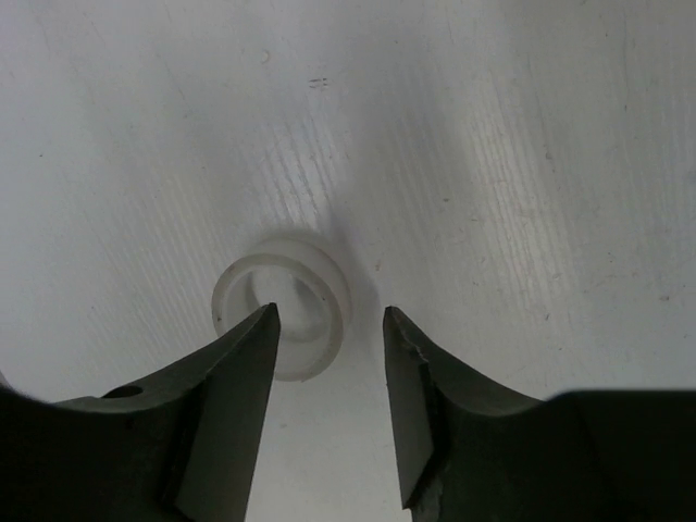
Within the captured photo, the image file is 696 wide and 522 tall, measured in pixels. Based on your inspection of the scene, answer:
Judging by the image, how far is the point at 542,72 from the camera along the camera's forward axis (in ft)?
0.41

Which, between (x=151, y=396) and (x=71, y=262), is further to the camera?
(x=71, y=262)

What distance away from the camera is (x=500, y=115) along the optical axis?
13.2cm

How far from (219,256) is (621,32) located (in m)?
0.15

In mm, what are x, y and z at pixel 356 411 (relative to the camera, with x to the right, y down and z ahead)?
(3, 62, 182)

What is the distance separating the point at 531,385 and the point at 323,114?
0.416 feet

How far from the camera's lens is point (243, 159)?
15.2 centimetres

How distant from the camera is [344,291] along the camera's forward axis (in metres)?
0.16

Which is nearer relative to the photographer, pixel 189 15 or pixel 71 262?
pixel 189 15

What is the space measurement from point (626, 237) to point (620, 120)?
0.124ft

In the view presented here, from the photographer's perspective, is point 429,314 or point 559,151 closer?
point 559,151

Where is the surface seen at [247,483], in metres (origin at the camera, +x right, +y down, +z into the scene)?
(-0.024, 0.052, 0.102)

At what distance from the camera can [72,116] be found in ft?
0.52

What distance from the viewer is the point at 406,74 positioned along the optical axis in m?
0.13

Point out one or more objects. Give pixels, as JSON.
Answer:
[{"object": "small white ring", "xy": [312, 275]}]

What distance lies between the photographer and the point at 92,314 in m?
0.19

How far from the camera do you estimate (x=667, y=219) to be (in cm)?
13.5

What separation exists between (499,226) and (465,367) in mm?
68
